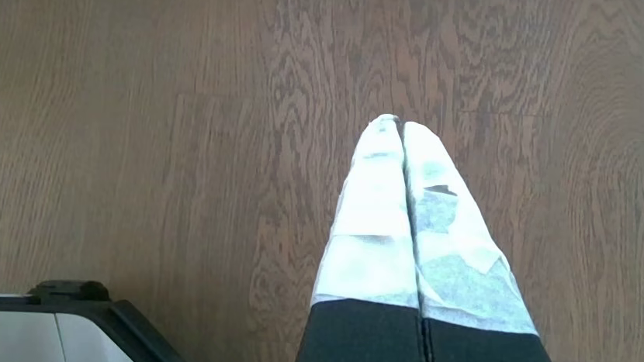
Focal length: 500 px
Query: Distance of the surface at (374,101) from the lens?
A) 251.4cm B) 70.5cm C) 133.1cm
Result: B
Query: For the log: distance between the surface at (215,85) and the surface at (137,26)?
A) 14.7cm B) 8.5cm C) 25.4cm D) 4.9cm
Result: A
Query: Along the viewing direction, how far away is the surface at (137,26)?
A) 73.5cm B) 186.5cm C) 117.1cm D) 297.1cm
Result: A
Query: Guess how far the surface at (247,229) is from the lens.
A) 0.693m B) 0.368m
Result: A
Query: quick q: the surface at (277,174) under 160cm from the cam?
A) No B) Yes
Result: B
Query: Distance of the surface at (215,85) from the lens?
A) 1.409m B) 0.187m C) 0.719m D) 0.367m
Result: C
